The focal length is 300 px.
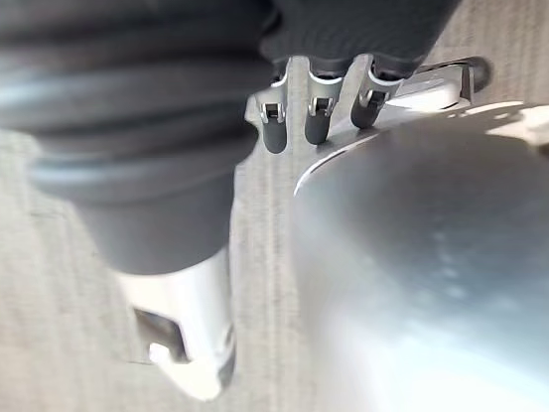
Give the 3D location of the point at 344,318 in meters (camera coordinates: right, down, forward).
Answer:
(0.019, 0.031, 0.081)

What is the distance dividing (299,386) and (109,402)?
532mm

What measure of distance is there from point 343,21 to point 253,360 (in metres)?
0.73

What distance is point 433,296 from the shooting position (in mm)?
63

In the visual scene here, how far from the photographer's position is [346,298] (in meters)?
0.08

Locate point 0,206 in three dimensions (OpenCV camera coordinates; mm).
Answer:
(-653, 3, 715)

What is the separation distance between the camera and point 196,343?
0.06 meters

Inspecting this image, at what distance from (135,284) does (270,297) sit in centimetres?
60.7

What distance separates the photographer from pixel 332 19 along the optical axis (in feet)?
0.21

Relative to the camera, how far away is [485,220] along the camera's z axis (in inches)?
3.24

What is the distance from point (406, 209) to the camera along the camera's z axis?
9.6 cm

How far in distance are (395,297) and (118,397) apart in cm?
97.2

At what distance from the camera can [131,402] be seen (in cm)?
77.8

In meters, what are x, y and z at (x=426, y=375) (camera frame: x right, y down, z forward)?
(0.033, 0.037, 0.063)

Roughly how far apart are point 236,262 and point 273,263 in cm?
7.9

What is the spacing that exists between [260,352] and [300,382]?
114 mm

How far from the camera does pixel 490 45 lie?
527 mm

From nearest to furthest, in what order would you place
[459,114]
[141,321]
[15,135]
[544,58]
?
[141,321] → [459,114] → [544,58] → [15,135]

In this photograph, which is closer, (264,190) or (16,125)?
(16,125)

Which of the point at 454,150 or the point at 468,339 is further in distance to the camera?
the point at 454,150

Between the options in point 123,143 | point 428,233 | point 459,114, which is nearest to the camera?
point 123,143

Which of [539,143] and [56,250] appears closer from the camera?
[539,143]

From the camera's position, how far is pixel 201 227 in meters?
0.05
